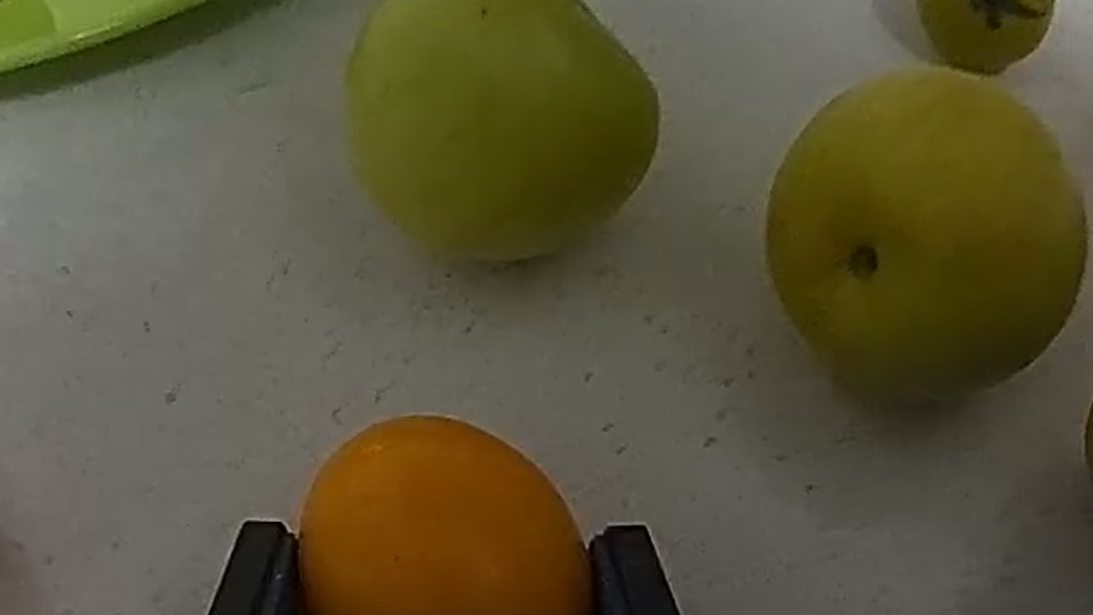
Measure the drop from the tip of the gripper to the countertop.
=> 18mm
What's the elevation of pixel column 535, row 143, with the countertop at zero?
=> 34mm
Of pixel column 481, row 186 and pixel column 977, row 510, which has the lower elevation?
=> pixel column 977, row 510
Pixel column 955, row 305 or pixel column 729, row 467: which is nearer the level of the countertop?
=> pixel column 729, row 467
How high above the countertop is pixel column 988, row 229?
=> 40mm
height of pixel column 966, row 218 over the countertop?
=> 41mm
